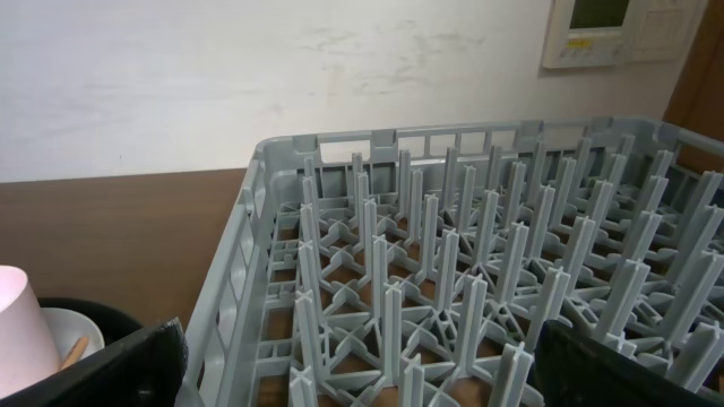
By how much should the gripper move forward to bring its tips level with the white plate @ column 71, row 326 in m? Roughly is fine. Reply in plain English.
Around 0.14 m forward.
Relative to my fingertips, how far to the side is the white plate @ column 71, row 326 in m? Roughly is fine. Reply in plain English.
0.22 m to the left.
